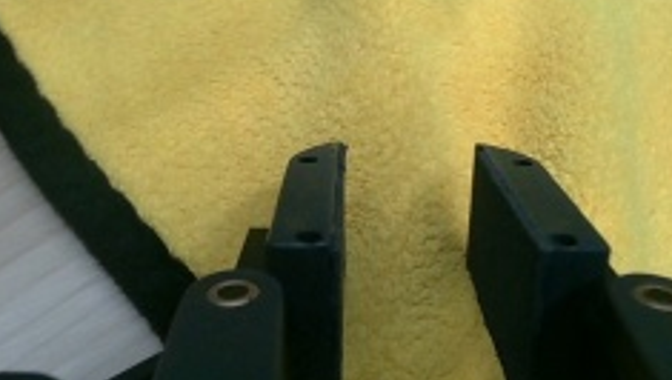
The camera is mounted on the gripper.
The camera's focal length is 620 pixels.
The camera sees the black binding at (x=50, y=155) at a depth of 0.117 m.
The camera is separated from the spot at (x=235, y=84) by 0.128 m.
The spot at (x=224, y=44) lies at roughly 0.132 m from the camera.
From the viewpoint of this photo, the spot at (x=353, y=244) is 0.100 m away.
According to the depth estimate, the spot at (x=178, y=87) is 0.127 m from the camera.
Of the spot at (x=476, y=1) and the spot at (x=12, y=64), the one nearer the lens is the spot at (x=12, y=64).
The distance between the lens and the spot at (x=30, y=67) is 0.124 m.
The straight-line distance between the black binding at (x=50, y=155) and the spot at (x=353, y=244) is 0.061 m.
